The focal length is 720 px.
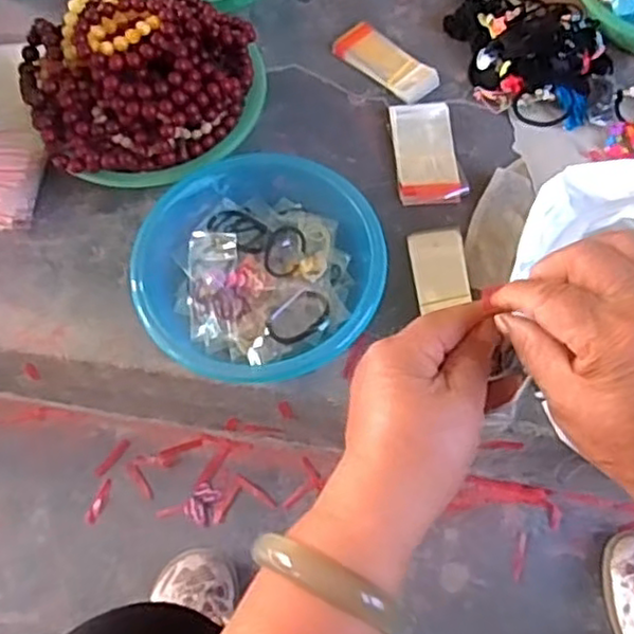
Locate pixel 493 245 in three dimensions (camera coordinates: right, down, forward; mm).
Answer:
(187, -76, 738)

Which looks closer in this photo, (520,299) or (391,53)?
(520,299)

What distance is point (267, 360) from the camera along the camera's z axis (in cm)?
67.1

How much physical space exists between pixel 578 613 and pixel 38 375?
62.3 centimetres

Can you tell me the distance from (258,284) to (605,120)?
1.418 feet

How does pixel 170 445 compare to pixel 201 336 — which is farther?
pixel 170 445

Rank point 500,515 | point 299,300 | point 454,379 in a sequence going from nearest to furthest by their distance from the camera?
point 454,379 → point 299,300 → point 500,515

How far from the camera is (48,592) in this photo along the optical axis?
0.80 metres

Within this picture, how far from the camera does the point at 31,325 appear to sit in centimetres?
72.6

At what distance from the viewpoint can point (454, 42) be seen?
0.85 meters

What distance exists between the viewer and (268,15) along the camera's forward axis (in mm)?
878

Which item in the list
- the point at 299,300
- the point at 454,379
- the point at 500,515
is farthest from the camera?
the point at 500,515

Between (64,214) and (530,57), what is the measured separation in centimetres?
53.8

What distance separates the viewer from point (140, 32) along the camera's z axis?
26.50 inches

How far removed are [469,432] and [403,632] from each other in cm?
8.7

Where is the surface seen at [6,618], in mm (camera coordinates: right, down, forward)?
(-318, 311, 798)

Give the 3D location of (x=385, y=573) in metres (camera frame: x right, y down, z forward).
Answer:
(0.029, 0.103, 0.296)

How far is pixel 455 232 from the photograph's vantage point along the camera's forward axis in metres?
0.73

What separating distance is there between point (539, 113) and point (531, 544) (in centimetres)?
48.4

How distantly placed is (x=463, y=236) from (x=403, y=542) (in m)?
0.48

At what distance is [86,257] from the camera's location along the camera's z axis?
0.75m

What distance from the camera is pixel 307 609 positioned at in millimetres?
287

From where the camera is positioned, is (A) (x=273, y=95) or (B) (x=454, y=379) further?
(A) (x=273, y=95)
